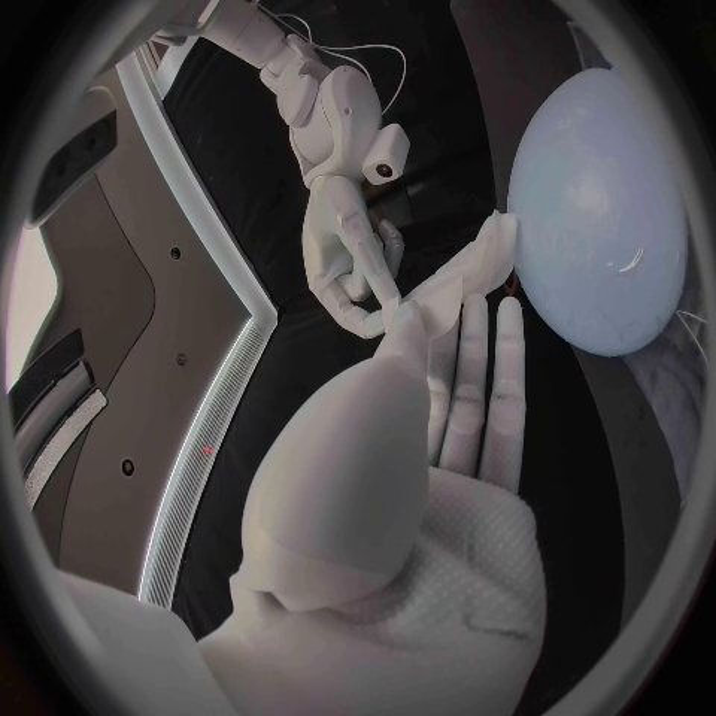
What distance is the spot at (416, 172) from the camera at in millimetres? Digits only.

844

What distance is the spot at (336, 358) from the camera at in millimetres? Digits only.

987

What distance is the spot at (378, 200) from the camera at in millimetres? Digits only.

1003

What distance is the spot at (252, 394) from the camera at in millimetres? Digits only.

1188

What distance is the spot at (240, 354) from the camera at in millimetres? Digits only.

1295

What distance is the spot at (425, 220) from the camera at in millimetres? Digits only.

981

